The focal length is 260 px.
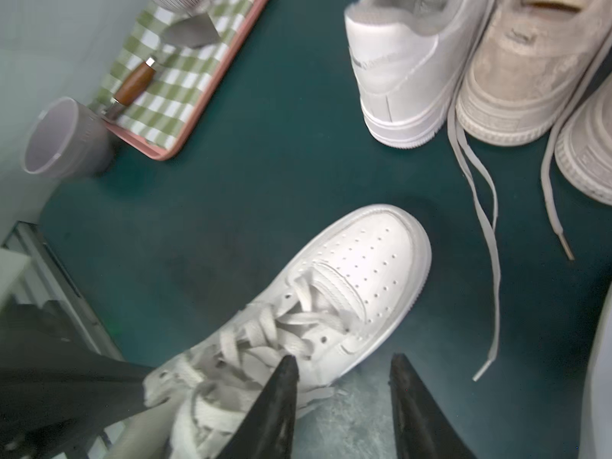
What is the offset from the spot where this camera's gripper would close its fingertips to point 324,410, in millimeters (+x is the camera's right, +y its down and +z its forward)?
(5, 91, 120)

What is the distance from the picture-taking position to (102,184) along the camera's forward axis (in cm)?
43.9

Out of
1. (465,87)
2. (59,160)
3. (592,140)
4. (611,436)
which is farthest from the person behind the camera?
(59,160)

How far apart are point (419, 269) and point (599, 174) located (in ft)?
0.435

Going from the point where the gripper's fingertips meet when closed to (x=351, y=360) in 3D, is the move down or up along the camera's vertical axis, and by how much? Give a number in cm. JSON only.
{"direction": "down", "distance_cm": 3.1}

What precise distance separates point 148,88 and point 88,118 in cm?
9.4

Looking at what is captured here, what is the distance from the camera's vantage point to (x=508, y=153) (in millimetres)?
201

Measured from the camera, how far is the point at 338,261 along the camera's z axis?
17.7 cm

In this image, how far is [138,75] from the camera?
0.423 metres

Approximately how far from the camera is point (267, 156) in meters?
0.313

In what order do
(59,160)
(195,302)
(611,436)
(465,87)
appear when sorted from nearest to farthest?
(611,436), (465,87), (195,302), (59,160)

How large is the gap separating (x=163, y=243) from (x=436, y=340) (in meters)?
0.326

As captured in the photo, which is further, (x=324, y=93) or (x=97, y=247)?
(x=97, y=247)

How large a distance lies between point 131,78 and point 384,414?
0.532 meters

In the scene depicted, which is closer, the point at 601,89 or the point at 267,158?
the point at 601,89

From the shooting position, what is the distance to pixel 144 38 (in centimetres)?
45.9

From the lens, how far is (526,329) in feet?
0.554

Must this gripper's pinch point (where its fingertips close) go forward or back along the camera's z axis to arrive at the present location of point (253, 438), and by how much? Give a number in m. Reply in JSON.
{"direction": "back", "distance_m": 0.036}

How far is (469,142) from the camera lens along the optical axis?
21.6 cm

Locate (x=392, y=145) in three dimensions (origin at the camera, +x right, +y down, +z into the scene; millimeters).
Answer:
(83, -74, 236)

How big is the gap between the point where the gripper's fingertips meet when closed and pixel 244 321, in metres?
0.097

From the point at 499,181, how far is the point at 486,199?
0.018 metres

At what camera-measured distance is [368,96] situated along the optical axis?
0.641 ft

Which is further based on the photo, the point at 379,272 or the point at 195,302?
the point at 195,302

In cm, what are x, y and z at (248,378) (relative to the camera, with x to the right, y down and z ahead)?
(-3.2, 8.2, 15.7)

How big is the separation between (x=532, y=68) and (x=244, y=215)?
0.276 meters

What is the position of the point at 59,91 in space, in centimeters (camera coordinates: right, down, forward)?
(-39.5, -20.9, 46.3)
